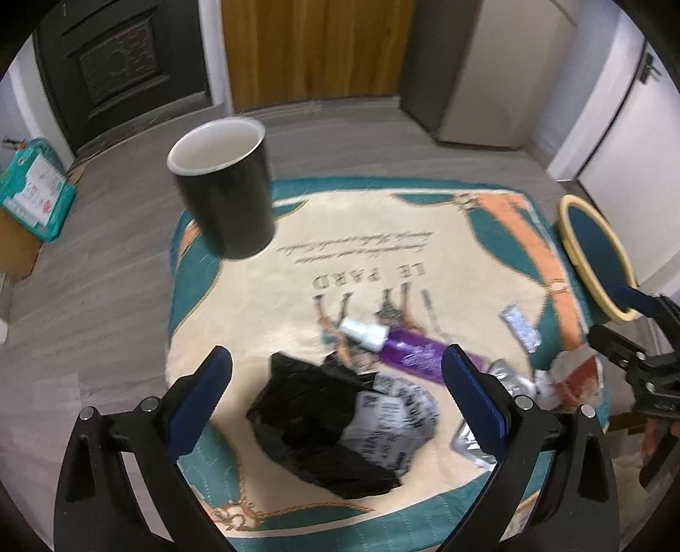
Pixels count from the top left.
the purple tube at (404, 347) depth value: 7.6 inches.
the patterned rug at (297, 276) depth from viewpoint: 9.6 inches.
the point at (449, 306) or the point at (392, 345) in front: The point at (392, 345).
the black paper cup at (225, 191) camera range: 6.8 inches.
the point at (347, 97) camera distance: 30.0 inches.
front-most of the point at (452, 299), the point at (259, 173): The point at (259, 173).
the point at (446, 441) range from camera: 6.9 inches.
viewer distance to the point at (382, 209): 11.5 inches.
